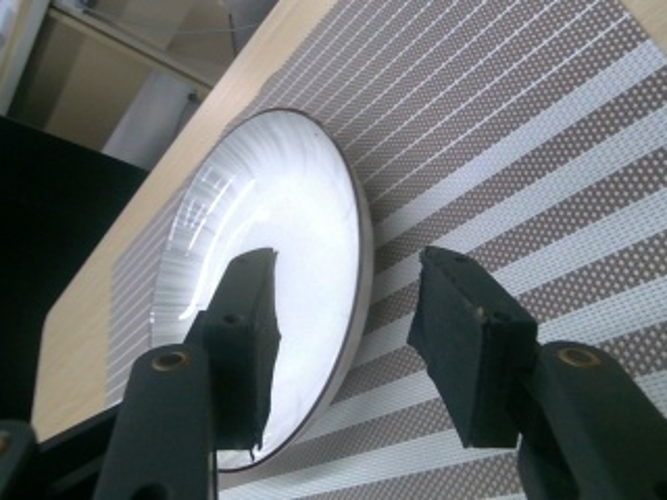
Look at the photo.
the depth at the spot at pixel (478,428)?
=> Around 77 mm
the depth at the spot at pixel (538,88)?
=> Around 171 mm
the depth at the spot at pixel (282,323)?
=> Around 244 mm
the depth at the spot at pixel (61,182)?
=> Around 1347 mm
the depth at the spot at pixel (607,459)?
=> Around 51 mm
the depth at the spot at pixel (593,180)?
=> Around 150 mm
